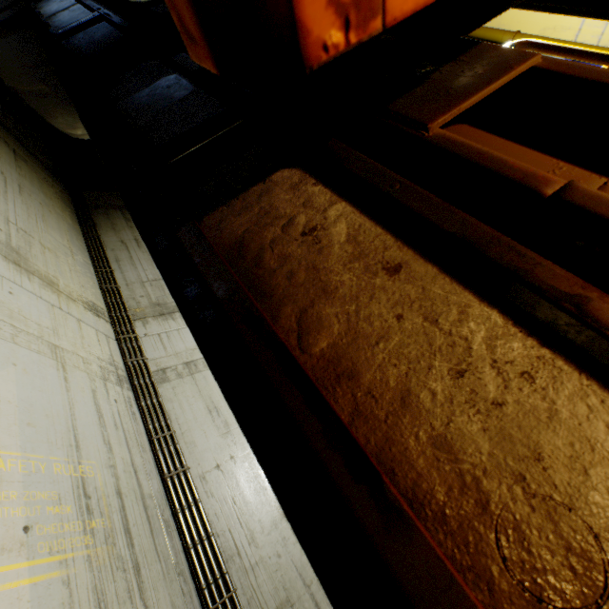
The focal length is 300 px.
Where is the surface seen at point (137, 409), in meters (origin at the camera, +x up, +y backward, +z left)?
(-1.54, -4.45, 2.44)

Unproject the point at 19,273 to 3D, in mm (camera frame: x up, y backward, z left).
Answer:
(406, -4000, 3744)

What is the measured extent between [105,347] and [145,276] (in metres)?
2.40

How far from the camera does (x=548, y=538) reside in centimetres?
43

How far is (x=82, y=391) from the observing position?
11.9 feet

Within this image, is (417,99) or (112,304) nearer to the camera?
(417,99)

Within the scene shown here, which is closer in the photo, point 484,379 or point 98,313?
point 484,379

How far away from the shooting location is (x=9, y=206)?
4.88 m

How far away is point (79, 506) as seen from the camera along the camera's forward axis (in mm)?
2635

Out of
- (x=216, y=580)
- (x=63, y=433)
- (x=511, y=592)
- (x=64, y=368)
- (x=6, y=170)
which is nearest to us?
(x=511, y=592)

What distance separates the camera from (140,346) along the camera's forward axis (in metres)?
5.25

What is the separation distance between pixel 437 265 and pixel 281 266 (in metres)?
0.38

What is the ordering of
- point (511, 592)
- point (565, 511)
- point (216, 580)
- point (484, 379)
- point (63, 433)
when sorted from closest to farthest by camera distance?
point (511, 592) < point (565, 511) < point (484, 379) < point (63, 433) < point (216, 580)

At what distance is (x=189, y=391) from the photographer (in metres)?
4.96

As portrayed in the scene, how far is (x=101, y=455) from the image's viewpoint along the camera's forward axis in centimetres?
324

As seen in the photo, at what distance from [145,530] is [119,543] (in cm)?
40

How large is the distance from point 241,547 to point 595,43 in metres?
11.6

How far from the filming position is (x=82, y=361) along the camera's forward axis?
4004 mm

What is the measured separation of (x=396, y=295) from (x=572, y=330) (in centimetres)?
31

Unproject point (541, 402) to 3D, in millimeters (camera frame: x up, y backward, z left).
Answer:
(-166, -514, -401)

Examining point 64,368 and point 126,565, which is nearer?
point 126,565

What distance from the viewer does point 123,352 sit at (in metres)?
5.04

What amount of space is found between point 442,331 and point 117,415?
14.7 ft
